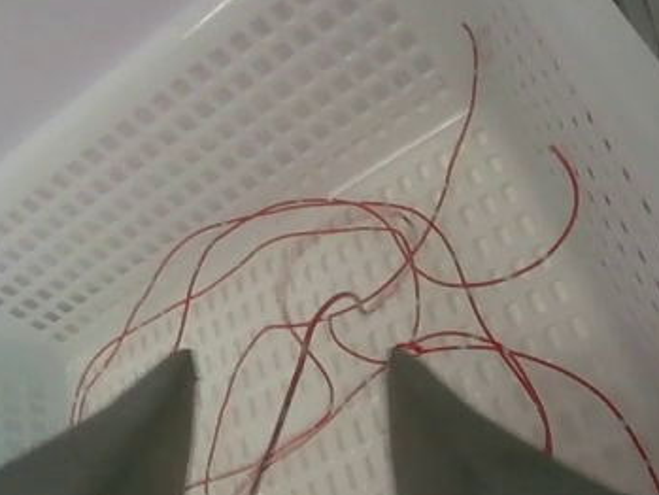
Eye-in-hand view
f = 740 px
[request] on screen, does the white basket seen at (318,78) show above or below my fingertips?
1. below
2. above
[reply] 2
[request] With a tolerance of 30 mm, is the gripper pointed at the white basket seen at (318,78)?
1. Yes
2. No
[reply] 2
